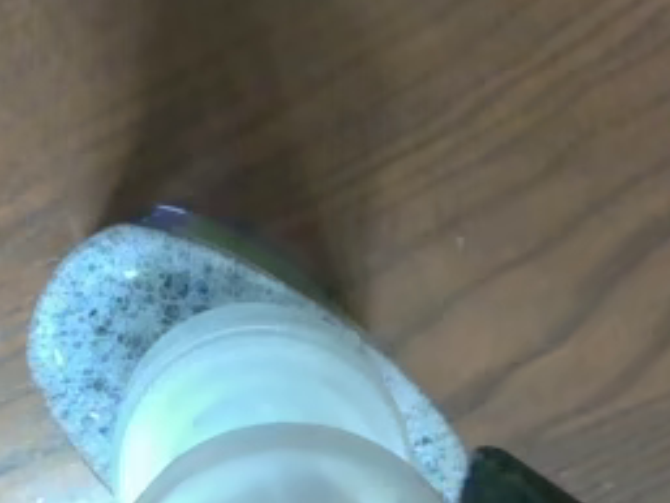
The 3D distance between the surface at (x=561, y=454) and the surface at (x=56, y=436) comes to 14.3 centimetres.
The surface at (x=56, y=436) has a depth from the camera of 23.5 centimetres.
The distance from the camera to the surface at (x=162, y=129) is 23.1 centimetres.
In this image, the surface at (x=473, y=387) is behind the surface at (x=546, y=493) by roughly 16.6 centimetres.
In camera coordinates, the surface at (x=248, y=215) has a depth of 23.8 centimetres.
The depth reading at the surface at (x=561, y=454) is 25.9 centimetres.
